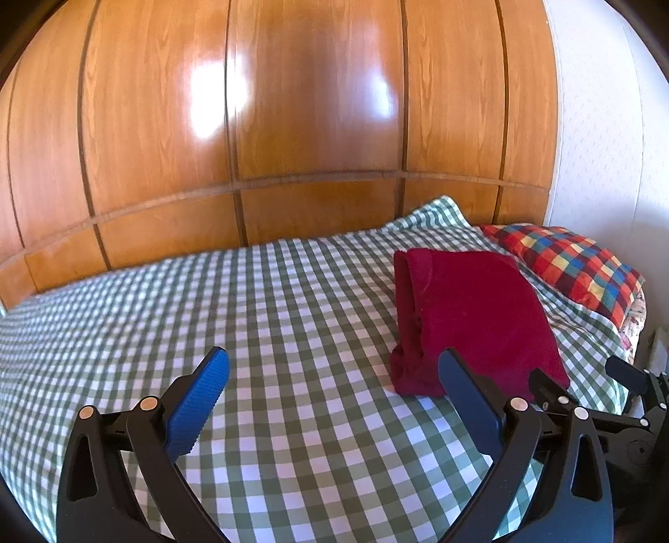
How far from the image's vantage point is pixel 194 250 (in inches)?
21.23

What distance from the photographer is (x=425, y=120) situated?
0.51m

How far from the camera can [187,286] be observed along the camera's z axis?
39.8cm

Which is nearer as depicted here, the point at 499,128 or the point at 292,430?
the point at 292,430

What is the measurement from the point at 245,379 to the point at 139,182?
1.625 feet

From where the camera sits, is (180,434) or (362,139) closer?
(180,434)

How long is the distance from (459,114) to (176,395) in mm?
747

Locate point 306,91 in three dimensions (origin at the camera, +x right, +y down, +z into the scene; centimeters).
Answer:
(-5.6, -38.6, 43.2)

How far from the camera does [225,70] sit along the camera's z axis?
36.4 centimetres

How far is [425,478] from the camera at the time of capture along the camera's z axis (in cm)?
15.6

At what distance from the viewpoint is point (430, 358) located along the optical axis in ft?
0.68

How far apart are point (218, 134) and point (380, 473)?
0.60m

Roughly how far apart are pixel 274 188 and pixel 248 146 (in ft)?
0.36

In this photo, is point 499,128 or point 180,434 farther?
point 499,128

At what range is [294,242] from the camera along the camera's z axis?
529 millimetres

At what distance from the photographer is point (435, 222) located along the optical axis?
61.3cm

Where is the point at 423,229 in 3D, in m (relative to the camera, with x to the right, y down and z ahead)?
(0.215, -0.113, 0.580)
